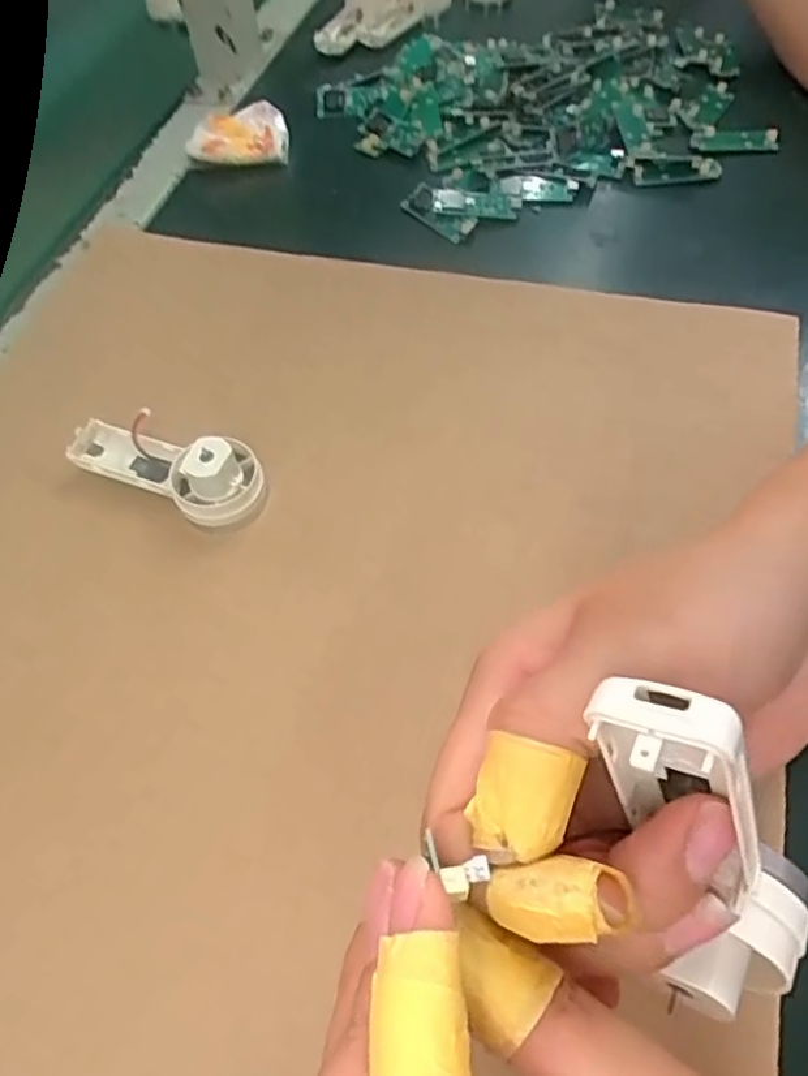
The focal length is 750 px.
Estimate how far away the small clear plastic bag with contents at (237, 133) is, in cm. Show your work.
Edges: (185, 146), (289, 141)
Actual span ≈ 7.0 cm
Span in the image = √((289 − 185)² + (146 − 141)²) = 104 px
Distance = focal length × actual span ÷ span in the image = 750 × 7.0 ÷ 104 = 50.5 cm
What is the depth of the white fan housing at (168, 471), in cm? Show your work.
Edges: (89, 420), (261, 503)
Actual span ≈ 8.6 cm
Span in the image = √((261 − 89)² + (503 − 420)²) = 191 px
Distance = focal length × actual span ÷ span in the image = 750 × 8.6 ÷ 191 = 33.8 cm
